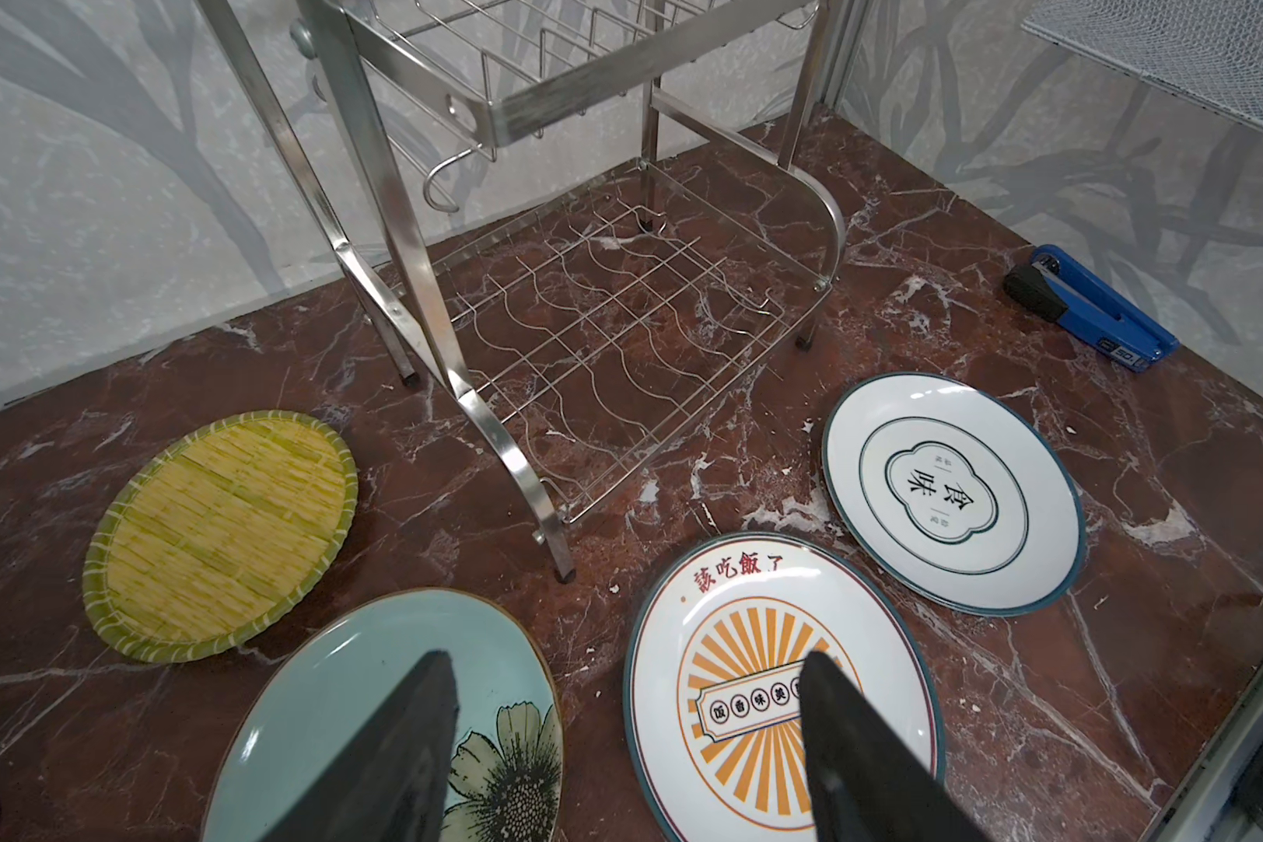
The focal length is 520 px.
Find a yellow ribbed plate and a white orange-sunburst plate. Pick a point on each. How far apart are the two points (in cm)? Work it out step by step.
Yellow ribbed plate: pixel (219, 534), depth ≈ 39.4 cm
White orange-sunburst plate: pixel (753, 602), depth ≈ 38.0 cm
Gap across the image ≈ 40.2 cm
Depth gap = 39.4 − 38.0 = 1.4 cm
Distance = √(gap across the image² + depth gap²) = √(40.2² + 1.4²) = 40.2 cm
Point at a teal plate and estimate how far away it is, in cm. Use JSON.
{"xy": [338, 676], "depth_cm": 33.8}
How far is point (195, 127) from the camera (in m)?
0.445
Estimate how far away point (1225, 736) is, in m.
0.347
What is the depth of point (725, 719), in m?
0.339
